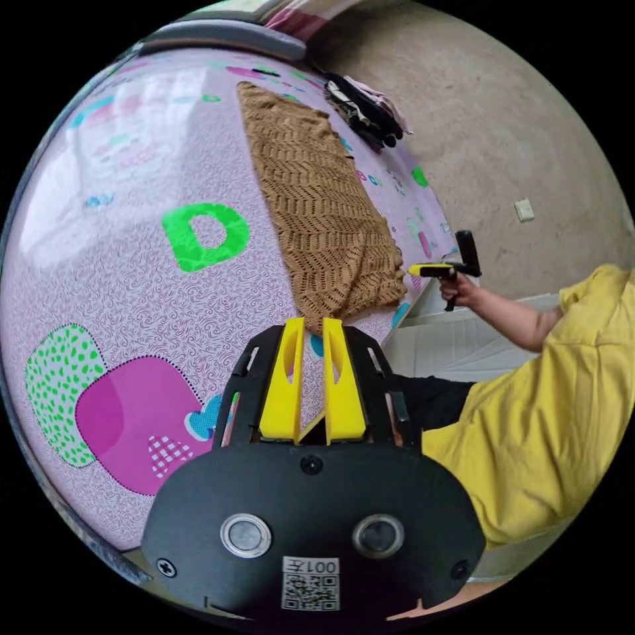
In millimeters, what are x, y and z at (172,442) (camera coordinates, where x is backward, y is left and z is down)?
(-134, 154, 123)

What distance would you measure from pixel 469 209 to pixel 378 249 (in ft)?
3.35

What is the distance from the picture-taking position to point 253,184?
9.51 inches

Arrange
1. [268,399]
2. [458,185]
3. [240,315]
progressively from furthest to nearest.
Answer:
[458,185] → [240,315] → [268,399]

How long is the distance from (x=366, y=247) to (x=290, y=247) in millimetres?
209

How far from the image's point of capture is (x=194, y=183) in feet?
0.59

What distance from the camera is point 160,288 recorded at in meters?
0.15

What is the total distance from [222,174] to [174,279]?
0.19 meters

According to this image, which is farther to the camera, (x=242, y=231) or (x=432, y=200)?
(x=432, y=200)

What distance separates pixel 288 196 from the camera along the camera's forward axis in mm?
263

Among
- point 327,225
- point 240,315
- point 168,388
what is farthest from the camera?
point 327,225

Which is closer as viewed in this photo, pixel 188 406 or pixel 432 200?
pixel 188 406

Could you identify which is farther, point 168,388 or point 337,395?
point 168,388

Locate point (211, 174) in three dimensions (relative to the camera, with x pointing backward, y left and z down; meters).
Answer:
(-0.198, 0.164, -0.226)

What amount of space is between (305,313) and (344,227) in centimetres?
20.9

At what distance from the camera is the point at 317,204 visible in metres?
0.29

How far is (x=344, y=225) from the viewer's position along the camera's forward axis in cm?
33.4

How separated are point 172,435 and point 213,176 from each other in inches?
13.52

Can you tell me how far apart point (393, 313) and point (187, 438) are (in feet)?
1.53

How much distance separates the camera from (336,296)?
27.4cm

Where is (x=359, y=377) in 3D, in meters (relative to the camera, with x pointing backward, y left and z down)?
(-0.083, -0.018, 0.025)

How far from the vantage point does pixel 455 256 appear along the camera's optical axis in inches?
37.95

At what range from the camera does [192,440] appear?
14.8cm
